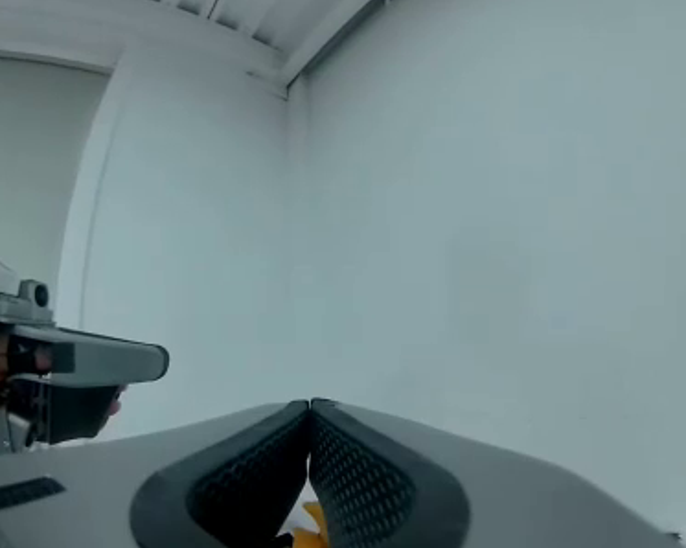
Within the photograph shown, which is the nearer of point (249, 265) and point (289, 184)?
point (249, 265)

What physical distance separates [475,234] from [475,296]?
0.602ft

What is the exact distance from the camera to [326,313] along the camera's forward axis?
1.219 m

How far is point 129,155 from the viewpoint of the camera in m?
0.926

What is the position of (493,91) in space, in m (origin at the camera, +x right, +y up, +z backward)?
(0.500, 0.578, -0.747)

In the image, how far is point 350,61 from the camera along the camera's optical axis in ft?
4.168

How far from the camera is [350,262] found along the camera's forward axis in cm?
114.8

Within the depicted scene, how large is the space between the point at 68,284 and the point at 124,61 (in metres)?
1.124

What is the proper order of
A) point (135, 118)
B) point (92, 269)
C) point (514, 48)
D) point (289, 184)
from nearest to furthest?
point (514, 48) → point (92, 269) → point (135, 118) → point (289, 184)

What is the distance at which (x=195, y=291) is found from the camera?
3.454ft

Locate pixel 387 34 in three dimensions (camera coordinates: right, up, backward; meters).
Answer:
(0.243, 1.157, -1.086)

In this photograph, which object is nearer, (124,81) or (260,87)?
(124,81)

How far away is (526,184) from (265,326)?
1.135m

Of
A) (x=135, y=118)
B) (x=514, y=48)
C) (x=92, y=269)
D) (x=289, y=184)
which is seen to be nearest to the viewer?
(x=514, y=48)

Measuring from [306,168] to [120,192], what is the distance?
923 mm

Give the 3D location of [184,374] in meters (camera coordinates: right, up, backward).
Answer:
(-0.619, -0.408, -0.971)

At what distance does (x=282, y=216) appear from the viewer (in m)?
1.396

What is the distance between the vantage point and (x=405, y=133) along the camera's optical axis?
0.997 metres

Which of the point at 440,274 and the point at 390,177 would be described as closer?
the point at 440,274

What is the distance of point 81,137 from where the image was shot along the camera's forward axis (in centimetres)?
84.7

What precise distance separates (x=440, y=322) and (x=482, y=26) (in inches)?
41.81

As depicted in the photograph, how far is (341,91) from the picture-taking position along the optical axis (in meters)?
1.303

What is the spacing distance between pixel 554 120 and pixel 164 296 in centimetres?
143.9
